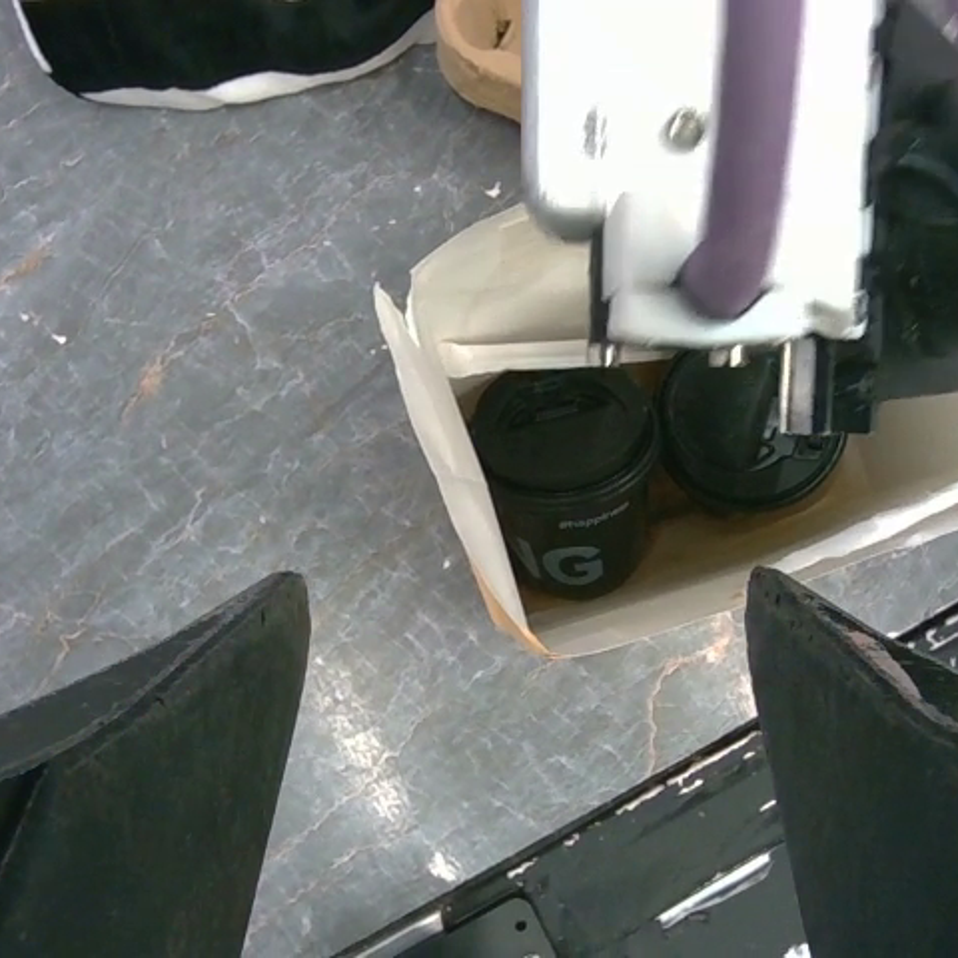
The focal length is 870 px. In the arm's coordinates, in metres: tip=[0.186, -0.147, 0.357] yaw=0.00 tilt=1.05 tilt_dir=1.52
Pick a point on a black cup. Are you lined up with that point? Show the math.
Black cup: pixel (747, 468)
Where the gripper would land if lowered vertically: (500, 604)
Gap right in the picture ≈ 0.119 m
Gap up in the picture ≈ 0.064 m
Picture right, in the arm's axes = (cos(yaw), sin(yaw)) = (cos(0.00), sin(0.00)) = (1.000, 0.000)
Picture up, in the arm's axes = (-sin(yaw), cos(yaw)) = (0.000, 1.000)
Move = gap right * picture right + gap up * picture up = 0.119 * (1.000, 0.000) + 0.064 * (0.000, 1.000) = (0.119, 0.064) m
Target = tip + move = (0.186, -0.147) + (0.119, 0.064) = (0.305, -0.083) m
Length of the move = sqrt(0.119^2 + 0.064^2) = 0.135 m
Lined up (within 0.02 m)? 0.135 >= 0.02, so no
